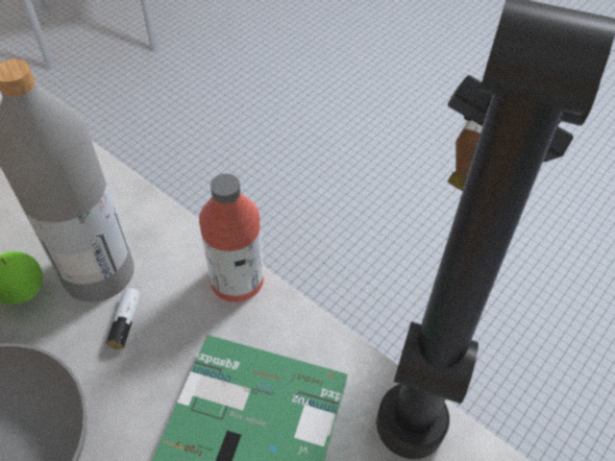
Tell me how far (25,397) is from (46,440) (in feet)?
0.176

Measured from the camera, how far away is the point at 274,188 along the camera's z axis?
2.036 meters

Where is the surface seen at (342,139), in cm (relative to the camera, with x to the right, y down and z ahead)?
(11.8, -30.5, 217.3)

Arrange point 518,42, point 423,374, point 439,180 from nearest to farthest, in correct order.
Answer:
1. point 518,42
2. point 423,374
3. point 439,180

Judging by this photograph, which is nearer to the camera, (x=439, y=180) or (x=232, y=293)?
(x=232, y=293)

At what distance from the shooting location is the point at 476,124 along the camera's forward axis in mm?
806

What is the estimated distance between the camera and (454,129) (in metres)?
2.214

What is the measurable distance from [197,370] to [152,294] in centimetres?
13.1

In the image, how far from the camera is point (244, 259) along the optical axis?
71.3 centimetres

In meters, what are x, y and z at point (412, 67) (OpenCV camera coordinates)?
(0.392, -0.607, 2.408)

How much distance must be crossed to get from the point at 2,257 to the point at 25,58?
1.935 m

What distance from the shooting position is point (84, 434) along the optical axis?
0.610m

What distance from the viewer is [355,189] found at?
2.040 metres

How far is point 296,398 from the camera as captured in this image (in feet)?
2.235

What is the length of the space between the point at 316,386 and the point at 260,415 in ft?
0.218

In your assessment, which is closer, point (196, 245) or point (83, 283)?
point (83, 283)

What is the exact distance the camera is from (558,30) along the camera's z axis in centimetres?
34.9
